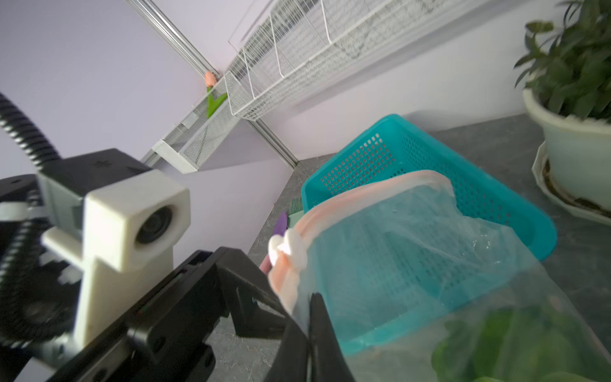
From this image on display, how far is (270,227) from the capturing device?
720 mm

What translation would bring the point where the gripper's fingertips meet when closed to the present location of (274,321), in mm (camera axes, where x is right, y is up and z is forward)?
(-19, -23, 28)

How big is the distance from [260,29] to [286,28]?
5.9 cm

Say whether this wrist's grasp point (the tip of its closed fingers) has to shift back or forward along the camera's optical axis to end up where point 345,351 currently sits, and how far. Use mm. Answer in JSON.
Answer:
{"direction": "forward", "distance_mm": 40}

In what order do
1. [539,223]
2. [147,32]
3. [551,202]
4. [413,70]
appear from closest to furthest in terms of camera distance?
[539,223] < [551,202] < [413,70] < [147,32]

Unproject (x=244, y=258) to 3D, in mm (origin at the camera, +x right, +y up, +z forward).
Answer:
(-41, -45, 140)

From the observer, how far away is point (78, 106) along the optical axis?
0.529m

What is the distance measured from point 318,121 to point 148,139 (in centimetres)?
50.0

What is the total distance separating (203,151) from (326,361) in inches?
23.20

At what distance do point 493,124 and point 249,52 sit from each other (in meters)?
0.566

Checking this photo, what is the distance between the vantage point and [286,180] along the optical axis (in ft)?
2.901

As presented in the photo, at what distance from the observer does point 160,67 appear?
64.1 cm

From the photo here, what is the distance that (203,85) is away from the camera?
715 millimetres

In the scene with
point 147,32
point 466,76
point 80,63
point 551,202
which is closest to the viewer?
point 551,202

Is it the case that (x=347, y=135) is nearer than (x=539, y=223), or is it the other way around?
(x=539, y=223)

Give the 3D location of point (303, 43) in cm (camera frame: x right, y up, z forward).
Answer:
(-0.9, 30.8, 49.8)

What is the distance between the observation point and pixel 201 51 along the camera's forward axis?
0.683 m

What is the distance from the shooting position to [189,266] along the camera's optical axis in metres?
0.130

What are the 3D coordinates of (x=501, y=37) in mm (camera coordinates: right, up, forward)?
(308, 219, 339)

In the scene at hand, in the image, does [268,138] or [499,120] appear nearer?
[499,120]

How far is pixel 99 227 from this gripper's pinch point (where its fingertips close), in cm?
8.1

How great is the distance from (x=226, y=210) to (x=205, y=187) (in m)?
0.098

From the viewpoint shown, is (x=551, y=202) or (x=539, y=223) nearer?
(x=539, y=223)

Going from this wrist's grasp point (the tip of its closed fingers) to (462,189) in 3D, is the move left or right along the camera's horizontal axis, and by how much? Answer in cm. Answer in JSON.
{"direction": "right", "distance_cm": 21.2}

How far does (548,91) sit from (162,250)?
35.9 centimetres

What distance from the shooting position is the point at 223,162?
734 millimetres

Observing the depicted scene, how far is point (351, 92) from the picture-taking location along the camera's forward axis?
1.799 ft
